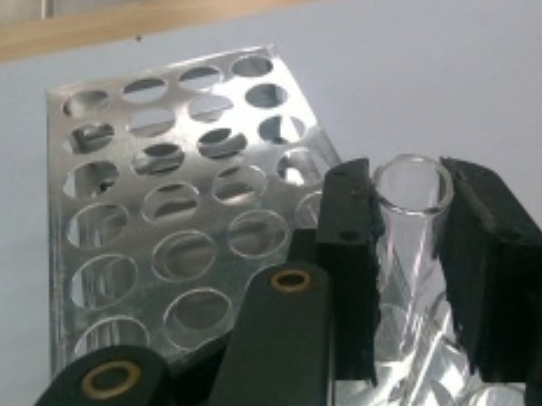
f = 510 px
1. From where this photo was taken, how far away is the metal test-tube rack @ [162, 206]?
7.1 in.
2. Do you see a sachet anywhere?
No.
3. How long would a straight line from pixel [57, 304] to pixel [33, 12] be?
80.1 in.
